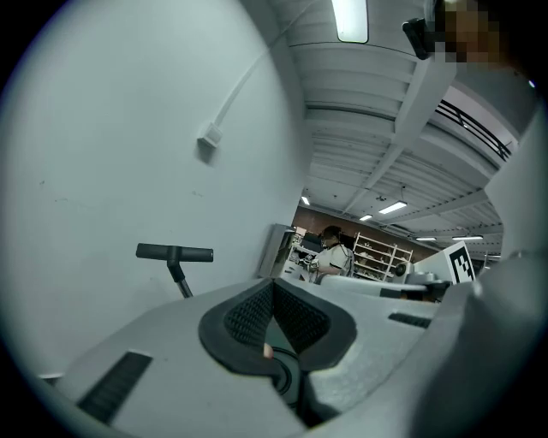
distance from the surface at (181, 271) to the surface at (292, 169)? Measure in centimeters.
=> 151.5
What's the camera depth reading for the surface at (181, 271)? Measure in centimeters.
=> 33.5
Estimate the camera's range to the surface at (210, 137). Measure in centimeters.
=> 46.0
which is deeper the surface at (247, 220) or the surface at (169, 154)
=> surface at (247, 220)
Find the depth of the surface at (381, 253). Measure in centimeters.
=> 474.6
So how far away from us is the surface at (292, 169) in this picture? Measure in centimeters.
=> 153.8
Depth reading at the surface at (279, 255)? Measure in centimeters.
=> 169.4
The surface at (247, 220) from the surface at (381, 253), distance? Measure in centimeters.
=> 652.0
